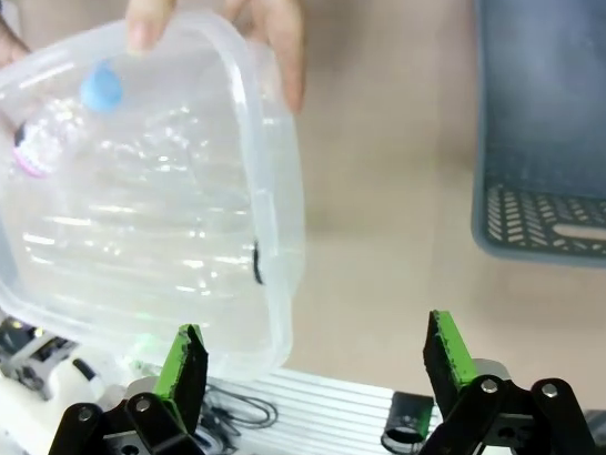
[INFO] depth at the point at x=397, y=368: 47.4 centimetres
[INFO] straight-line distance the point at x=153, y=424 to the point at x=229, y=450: 101.5 centimetres
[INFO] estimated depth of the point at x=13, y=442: 60.0 centimetres
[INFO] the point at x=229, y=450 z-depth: 93.3 centimetres
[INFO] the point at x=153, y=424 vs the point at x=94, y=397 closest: the point at x=153, y=424
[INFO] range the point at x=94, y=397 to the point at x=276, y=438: 42.5 centimetres
